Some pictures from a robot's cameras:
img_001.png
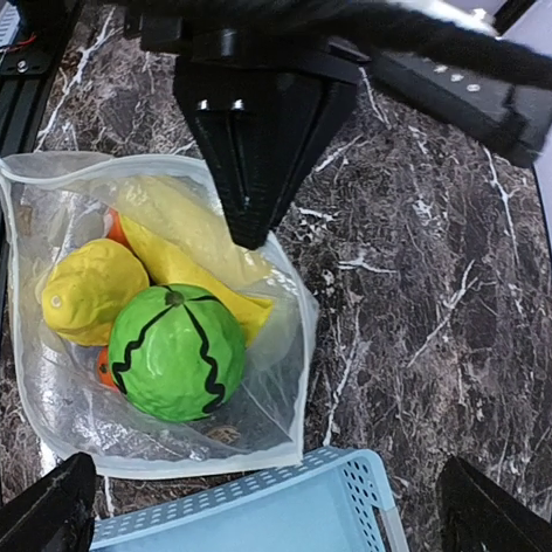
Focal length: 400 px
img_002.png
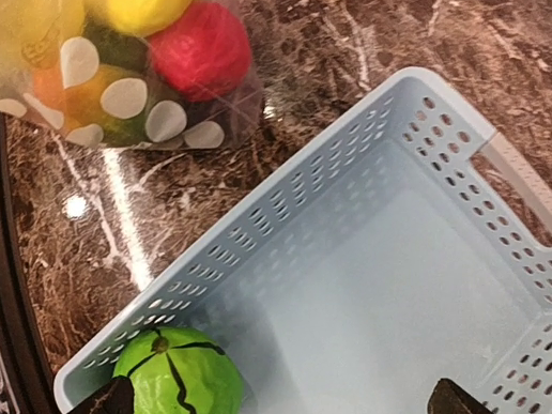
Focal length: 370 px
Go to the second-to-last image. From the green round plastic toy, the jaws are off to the right as seen in the photo.
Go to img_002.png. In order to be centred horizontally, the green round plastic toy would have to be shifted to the right.
